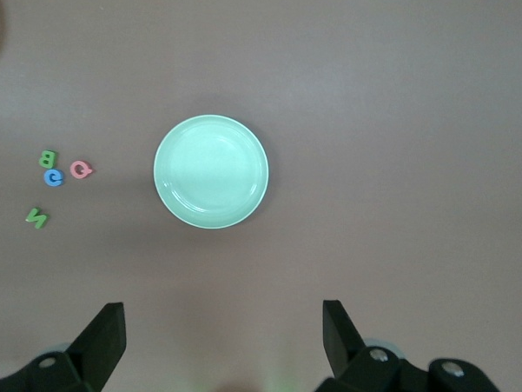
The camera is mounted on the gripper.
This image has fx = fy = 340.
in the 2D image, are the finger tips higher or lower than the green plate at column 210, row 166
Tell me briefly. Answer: In the 2D image, the finger tips appear lower than the green plate at column 210, row 166.
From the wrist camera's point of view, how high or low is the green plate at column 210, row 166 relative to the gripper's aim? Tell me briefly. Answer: Just 41 millimeters up.
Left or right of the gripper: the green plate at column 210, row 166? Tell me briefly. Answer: Left, that's it.
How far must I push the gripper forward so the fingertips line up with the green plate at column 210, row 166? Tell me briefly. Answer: 445 millimeters.
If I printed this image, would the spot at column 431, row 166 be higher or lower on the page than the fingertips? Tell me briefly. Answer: The spot at column 431, row 166 is higher in the image.
